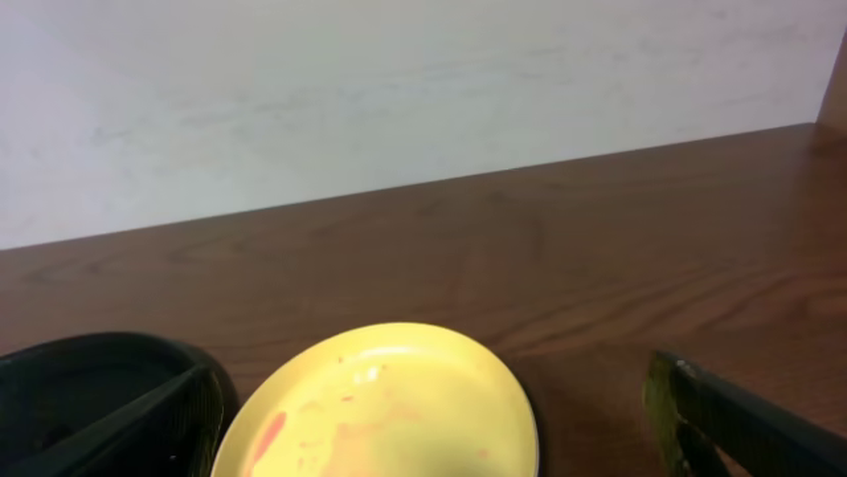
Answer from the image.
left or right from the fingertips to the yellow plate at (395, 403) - Left
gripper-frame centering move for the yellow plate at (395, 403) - Left by 1.8 cm, down by 15.9 cm
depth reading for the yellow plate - 29.9 cm
